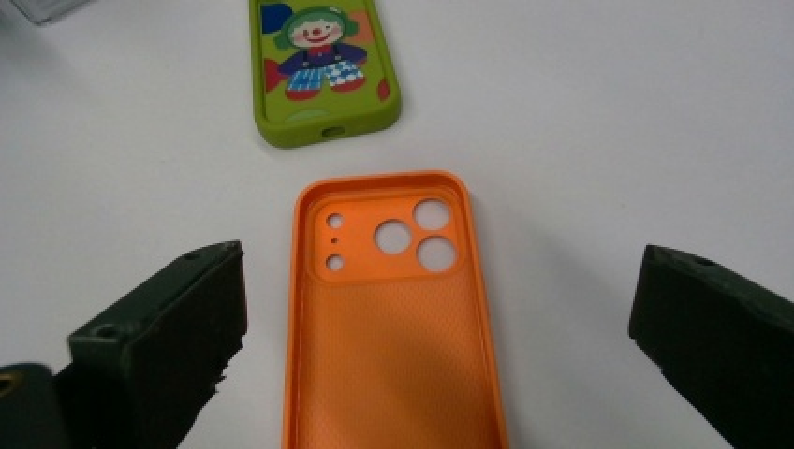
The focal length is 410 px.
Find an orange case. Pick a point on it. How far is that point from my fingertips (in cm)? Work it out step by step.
Where the fingertips would meet: at (428, 255), depth ≈ 11.2 cm
Orange case: at (392, 378), depth ≈ 15.2 cm
Forward = object depth - fingertip depth = 15.2 - 11.2 = 4.0 cm
Right of the fingertips ≈ -1.0 cm
Down from the fingertips ≈ 4.9 cm
Total distance = √(forward² + right² + down²) = √(4.0² + (-1.0)² + 4.9²) = 6.4 cm
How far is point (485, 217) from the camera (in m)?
0.18
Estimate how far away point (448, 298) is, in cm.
16.4
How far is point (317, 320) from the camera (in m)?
0.17
